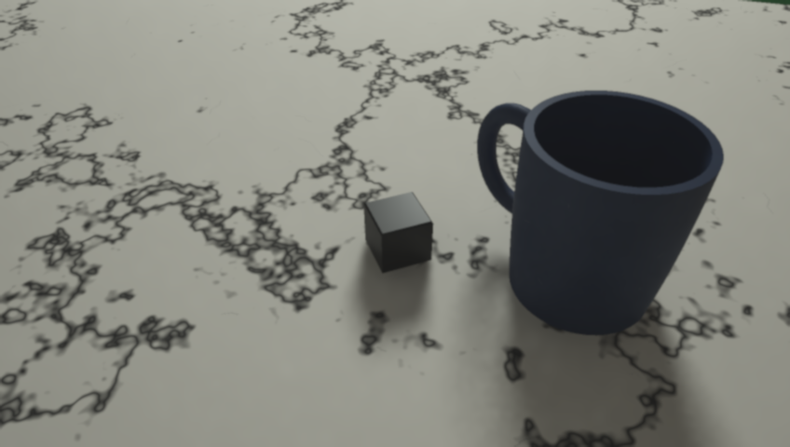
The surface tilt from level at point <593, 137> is 89 deg.
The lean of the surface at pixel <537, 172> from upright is 0 deg.
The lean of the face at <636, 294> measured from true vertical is 4 deg.
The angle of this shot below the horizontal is 41 deg.
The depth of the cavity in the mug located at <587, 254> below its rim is 76mm.
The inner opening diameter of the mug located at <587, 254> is 68mm.
